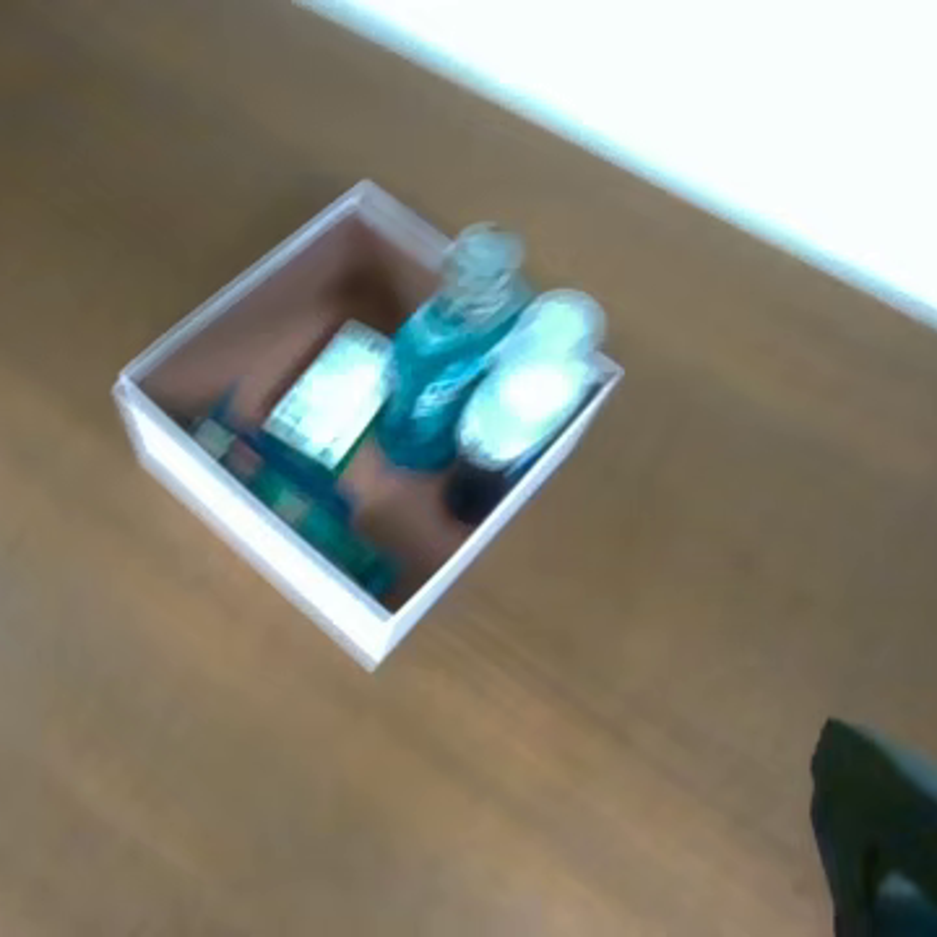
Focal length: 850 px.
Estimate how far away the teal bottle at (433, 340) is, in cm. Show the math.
True size ≈ 4.5 cm
Endpoints: (404, 326), (484, 364)
Apparent size = √((484 − 404)² + (364 − 326)²) = 89 px
Depth = focal length × true size ÷ apparent size = 850 × 4.5 ÷ 89 = 43.0 cm
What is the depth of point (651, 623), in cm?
50.0
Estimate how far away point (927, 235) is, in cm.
57.9
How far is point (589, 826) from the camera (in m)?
0.446
